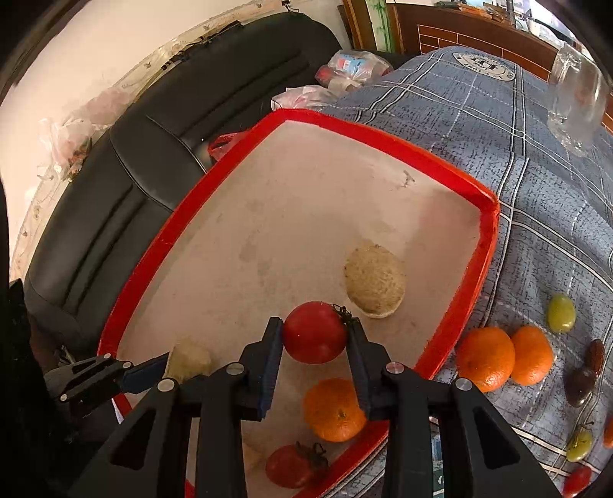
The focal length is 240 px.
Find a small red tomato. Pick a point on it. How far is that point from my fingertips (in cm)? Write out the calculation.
Where the fingertips would meet: pixel (314, 328), depth ≈ 12.9 cm
Small red tomato: pixel (313, 329), depth ≈ 10.3 cm
Forward = object depth − fingertip depth = 10.3 − 12.9 = -2.6 cm
Right of the fingertips ≈ 0.0 cm
Down from the fingertips ≈ -0.7 cm
Total distance = √(forward² + right² + down²) = √((-2.6)² + 0.0² + (-0.7)²) = 2.7 cm
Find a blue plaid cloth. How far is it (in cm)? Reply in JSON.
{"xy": [486, 125], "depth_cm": 17.4}
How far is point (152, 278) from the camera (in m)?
0.172
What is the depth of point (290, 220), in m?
0.171
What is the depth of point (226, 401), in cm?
6.0
